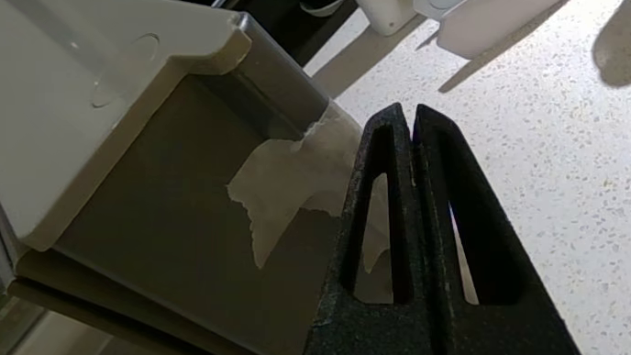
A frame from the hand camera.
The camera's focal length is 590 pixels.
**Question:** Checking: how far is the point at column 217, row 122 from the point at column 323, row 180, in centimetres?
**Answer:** 2.8 cm

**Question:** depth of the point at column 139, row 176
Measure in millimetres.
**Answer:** 117 mm

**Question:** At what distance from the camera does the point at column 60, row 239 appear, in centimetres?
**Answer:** 11.1 cm

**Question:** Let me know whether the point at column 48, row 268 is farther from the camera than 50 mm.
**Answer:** yes

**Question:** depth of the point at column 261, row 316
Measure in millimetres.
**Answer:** 148 mm

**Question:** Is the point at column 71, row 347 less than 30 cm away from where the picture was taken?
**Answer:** no

